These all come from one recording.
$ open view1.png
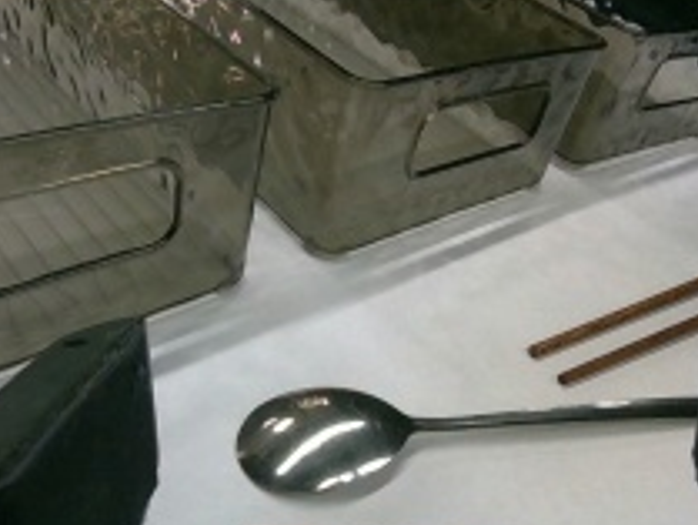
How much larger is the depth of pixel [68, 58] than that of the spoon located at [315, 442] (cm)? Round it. 11 cm.
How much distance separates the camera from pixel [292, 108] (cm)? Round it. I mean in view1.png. 27 cm.
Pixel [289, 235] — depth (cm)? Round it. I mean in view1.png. 30 cm.
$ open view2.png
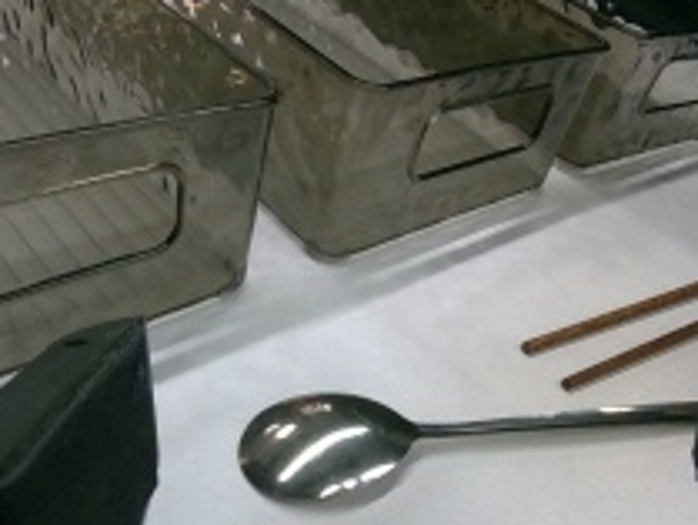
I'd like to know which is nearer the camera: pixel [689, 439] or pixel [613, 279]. Pixel [689, 439].
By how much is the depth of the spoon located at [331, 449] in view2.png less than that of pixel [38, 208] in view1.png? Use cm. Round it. 6 cm.
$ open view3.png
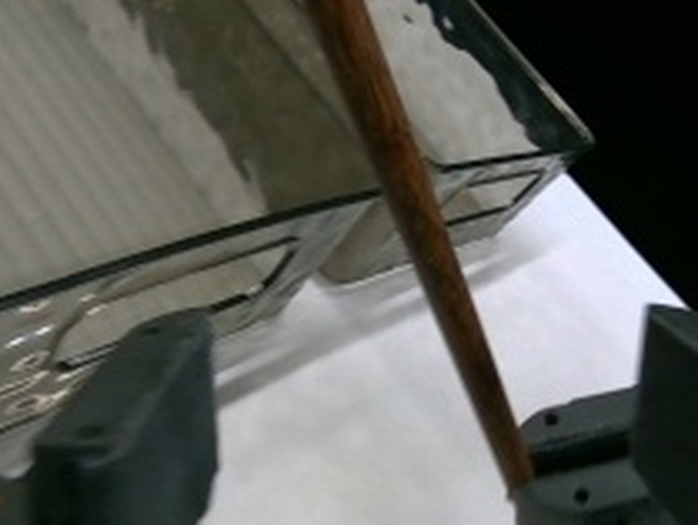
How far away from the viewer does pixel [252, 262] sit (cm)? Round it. 24 cm.
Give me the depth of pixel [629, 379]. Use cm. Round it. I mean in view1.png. 27 cm.
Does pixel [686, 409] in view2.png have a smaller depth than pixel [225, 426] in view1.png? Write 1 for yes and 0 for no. 0
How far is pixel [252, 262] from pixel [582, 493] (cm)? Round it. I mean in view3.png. 13 cm.
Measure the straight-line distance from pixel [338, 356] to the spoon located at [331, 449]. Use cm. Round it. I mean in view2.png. 4 cm.
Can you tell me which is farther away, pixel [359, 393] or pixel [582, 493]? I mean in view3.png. Pixel [359, 393].
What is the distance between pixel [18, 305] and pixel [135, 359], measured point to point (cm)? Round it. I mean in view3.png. 8 cm.
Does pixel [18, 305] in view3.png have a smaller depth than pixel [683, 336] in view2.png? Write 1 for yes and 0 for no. 1
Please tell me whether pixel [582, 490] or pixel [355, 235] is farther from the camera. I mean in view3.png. Pixel [355, 235].
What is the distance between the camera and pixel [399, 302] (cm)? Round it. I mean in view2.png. 28 cm.
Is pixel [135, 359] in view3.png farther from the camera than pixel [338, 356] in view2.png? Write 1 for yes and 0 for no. 0
